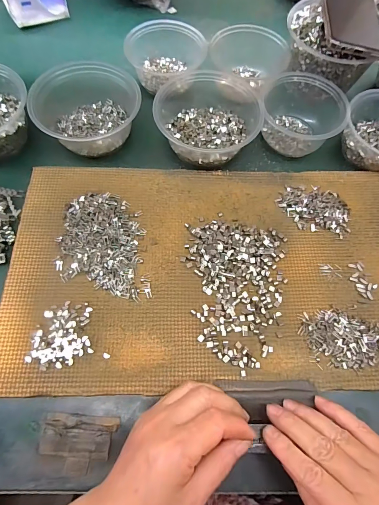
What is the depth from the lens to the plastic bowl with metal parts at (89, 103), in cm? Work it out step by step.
Edges: (27, 105), (141, 105)
Physical size across the view ≈ 15.0 cm
Size in pixels = 141 − 27 = 114 px
Focal length ≈ 300 px
Distance = focal length × physical size ÷ size in pixels = 300 × 15.0 ÷ 114 = 39.5 cm
